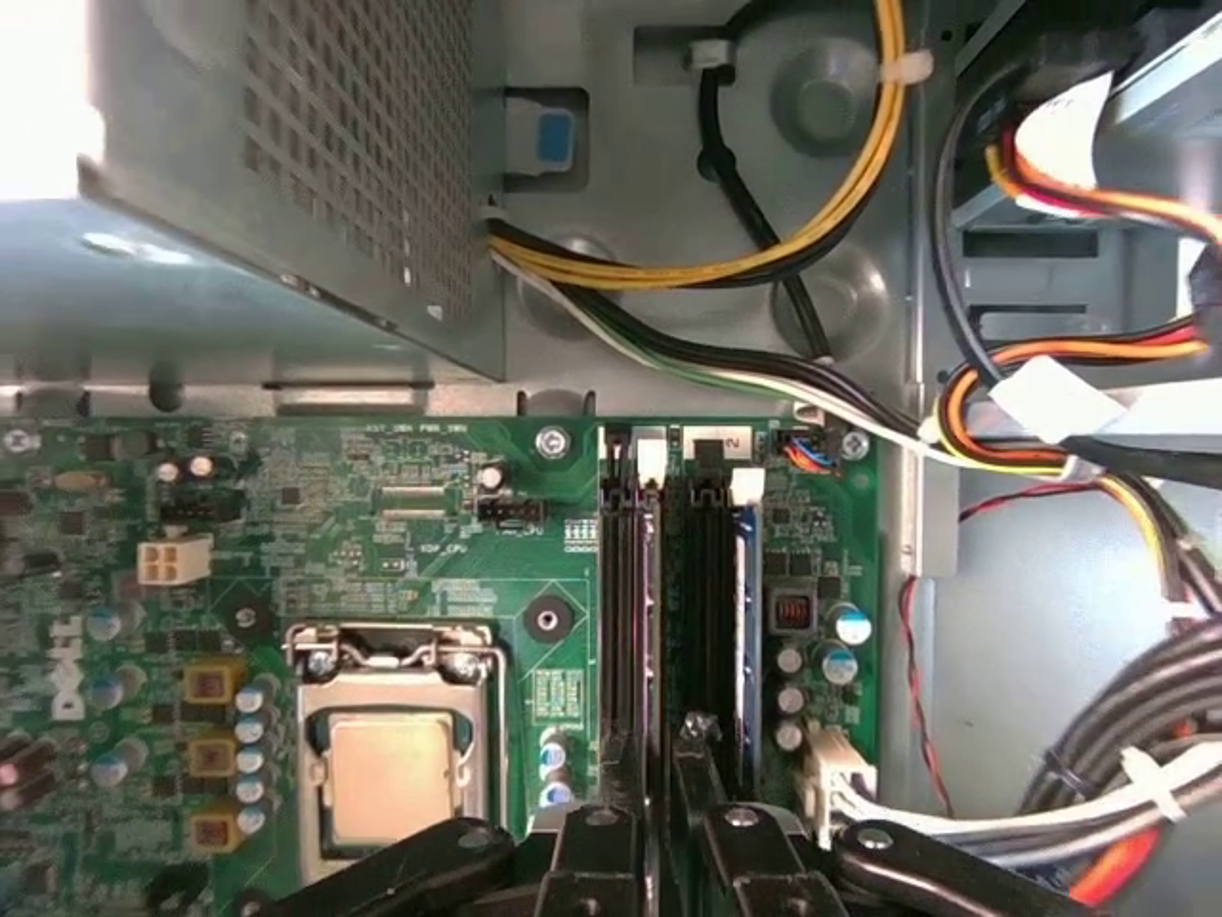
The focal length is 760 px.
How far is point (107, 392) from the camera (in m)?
0.190
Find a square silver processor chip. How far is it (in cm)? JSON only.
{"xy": [388, 788], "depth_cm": 18.2}
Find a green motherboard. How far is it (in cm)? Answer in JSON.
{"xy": [287, 625], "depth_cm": 18.6}
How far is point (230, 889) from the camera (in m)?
0.189
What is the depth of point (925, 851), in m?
0.099
